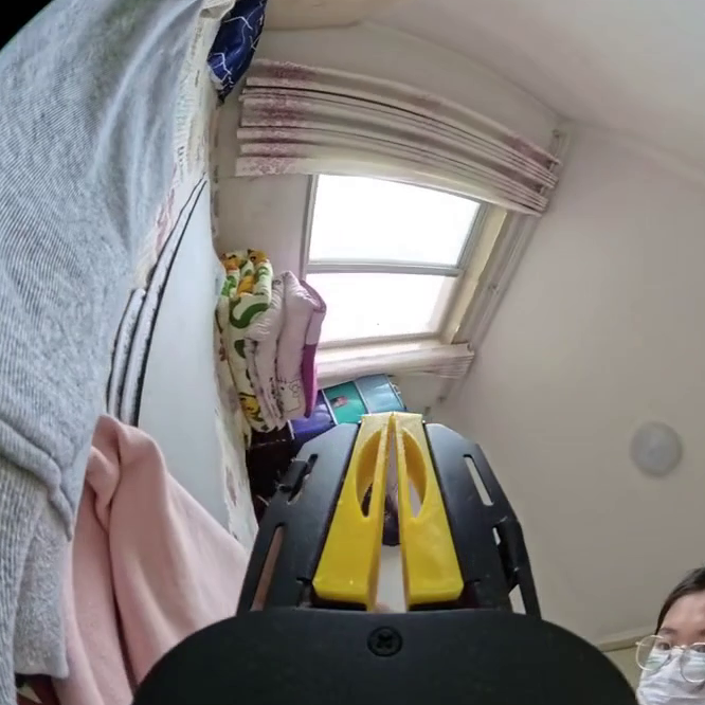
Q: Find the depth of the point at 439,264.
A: approx. 11.3 ft
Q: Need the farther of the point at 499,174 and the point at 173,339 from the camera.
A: the point at 499,174
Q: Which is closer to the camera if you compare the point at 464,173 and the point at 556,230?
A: the point at 464,173
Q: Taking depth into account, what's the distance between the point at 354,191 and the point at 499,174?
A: approx. 4.6 ft
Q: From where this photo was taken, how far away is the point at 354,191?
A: approx. 8.4 ft
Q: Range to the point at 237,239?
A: approx. 7.3 ft
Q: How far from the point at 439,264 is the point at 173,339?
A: approx. 10.8 ft
